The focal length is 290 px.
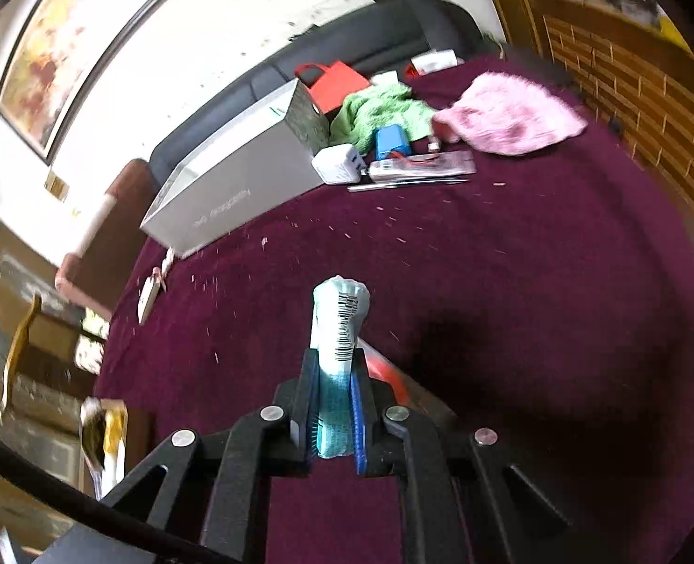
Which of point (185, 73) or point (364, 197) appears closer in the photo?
point (364, 197)

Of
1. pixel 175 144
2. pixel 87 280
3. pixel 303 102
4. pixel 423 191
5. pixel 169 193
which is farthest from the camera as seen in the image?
pixel 175 144

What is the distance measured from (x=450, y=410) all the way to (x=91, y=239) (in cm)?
159.0

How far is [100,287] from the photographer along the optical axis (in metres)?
1.013

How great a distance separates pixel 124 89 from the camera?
0.980m

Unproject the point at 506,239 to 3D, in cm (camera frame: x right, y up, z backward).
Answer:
(12.1, 3.2, -19.2)

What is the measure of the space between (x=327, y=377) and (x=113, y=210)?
1.678m

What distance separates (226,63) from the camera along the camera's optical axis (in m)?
1.053

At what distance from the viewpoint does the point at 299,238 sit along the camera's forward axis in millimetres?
304

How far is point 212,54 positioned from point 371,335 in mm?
1583

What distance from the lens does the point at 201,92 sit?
1.154m

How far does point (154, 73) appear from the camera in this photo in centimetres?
97.5

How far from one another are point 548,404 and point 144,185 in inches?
76.16

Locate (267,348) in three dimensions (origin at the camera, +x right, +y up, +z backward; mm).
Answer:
(-71, -60, -245)

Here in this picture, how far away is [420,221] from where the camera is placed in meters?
0.240

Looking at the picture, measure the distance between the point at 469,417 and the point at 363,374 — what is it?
10.2 cm

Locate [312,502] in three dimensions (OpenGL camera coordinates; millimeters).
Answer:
(-22, -152, -156)

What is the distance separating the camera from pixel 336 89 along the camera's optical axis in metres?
0.828

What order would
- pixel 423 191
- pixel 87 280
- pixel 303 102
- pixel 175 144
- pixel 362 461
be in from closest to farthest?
pixel 362 461, pixel 423 191, pixel 303 102, pixel 87 280, pixel 175 144

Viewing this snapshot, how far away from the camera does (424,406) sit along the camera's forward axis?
0.531ft

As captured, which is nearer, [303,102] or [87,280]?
[303,102]

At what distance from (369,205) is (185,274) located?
30.2cm
